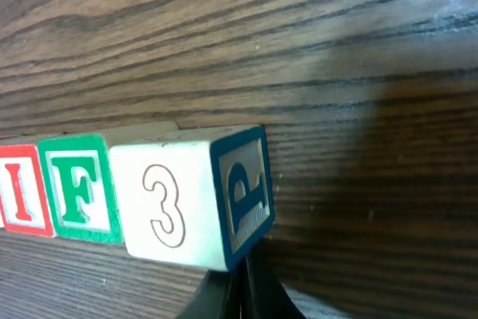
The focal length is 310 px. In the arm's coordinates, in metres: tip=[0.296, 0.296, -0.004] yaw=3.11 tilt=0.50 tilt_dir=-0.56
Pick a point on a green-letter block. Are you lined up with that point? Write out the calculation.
Green-letter block: at (74, 155)
Where the gripper would land: (246, 250)
Gap right in the image ≈ -0.036 m
Gap up in the image ≈ 0.033 m
Image right, in the arm's axes = (cos(yaw), sin(yaw)) = (cos(3.11), sin(3.11)) = (-1.000, 0.032)
Image up, in the arm's axes = (-sin(yaw), cos(yaw)) = (-0.032, -1.000)
Move = gap right · image right + gap up · image up = -0.036 · (-1.000, 0.032) + 0.033 · (-0.032, -1.000) = (0.035, -0.034) m
Goal = tip + move = (0.296, 0.296) + (0.035, -0.034) = (0.331, 0.262) m
Length of the move = √(0.035² + (-0.034)²) = 0.049 m
Lined up (within 0.02 m)? 0.049 ≥ 0.02, so no
